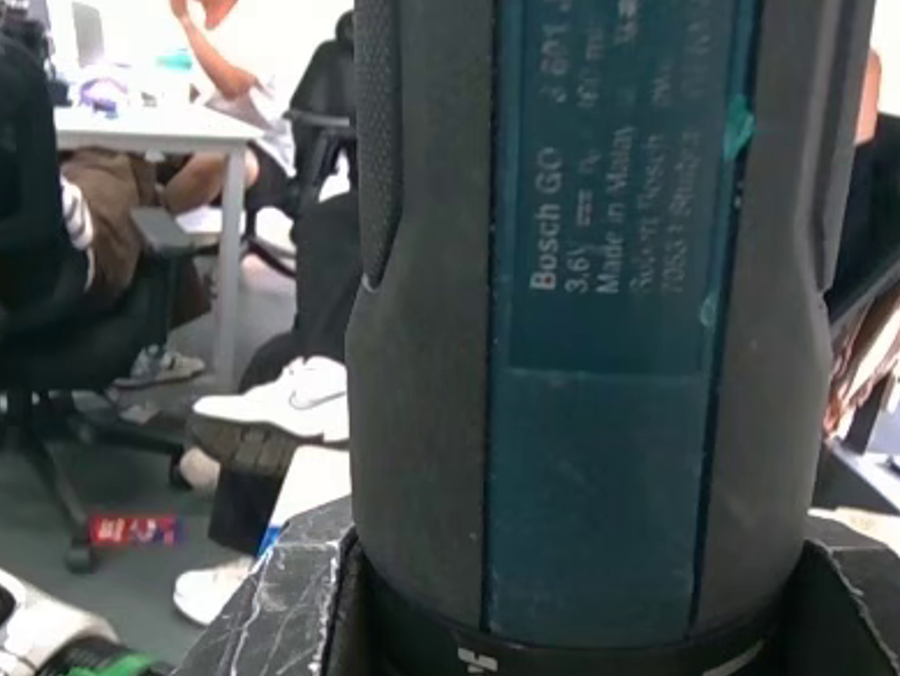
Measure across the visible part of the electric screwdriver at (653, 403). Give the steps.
Actual span ≈ 3.6 cm
Edges: (351, 399), (821, 406)
Apparent span = √((821 − 351)² + (406 − 399)²) = 470 px
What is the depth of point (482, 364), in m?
0.063
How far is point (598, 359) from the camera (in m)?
0.060
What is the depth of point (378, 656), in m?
0.080
